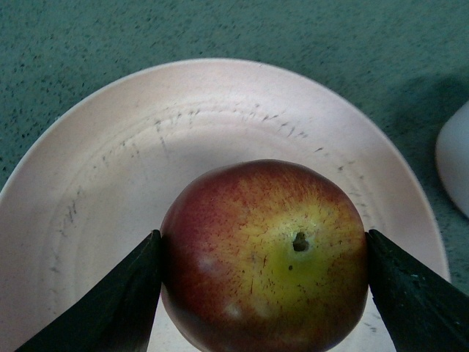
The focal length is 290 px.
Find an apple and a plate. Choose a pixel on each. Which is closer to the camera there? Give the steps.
Apple: pixel (264, 240), depth ≈ 8.3 cm
Plate: pixel (97, 183), depth ≈ 16.0 cm
Compare the depths: 8.3 < 16.0
Closer to the camera: apple
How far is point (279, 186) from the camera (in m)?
0.091
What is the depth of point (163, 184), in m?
0.167
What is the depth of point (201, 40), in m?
0.213
